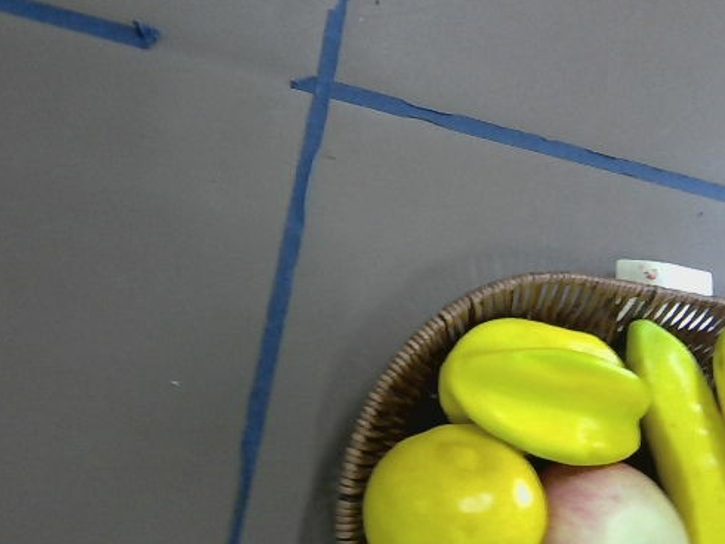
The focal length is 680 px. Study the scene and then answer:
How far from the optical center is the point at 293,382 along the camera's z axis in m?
0.345

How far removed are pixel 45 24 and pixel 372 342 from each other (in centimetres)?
22.6

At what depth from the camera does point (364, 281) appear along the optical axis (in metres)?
0.361

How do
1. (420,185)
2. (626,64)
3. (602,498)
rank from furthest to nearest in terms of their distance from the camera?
(626,64) > (420,185) > (602,498)

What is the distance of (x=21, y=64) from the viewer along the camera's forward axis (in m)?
0.334

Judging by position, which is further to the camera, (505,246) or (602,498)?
(505,246)

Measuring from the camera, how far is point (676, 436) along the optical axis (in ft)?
1.070

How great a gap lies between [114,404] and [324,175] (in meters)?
0.155

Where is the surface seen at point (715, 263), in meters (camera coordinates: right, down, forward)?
(0.217, -0.005, 0.417)

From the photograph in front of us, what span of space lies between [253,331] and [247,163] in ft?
0.285

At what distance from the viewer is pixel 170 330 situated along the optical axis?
334 millimetres

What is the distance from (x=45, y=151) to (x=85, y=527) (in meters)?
0.178

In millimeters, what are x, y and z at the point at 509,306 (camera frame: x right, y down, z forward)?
(73, 17, 339)

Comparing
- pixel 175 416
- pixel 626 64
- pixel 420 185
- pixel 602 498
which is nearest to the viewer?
pixel 602 498

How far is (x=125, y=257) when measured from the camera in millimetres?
334

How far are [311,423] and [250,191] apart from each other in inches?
4.81

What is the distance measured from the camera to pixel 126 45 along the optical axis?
13.69 inches

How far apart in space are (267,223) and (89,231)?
3.35 inches

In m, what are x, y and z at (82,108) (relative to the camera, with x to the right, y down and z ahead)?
(-0.137, -0.080, 0.338)

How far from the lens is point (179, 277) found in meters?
0.339

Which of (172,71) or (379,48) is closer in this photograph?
(172,71)

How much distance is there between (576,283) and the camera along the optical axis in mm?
342
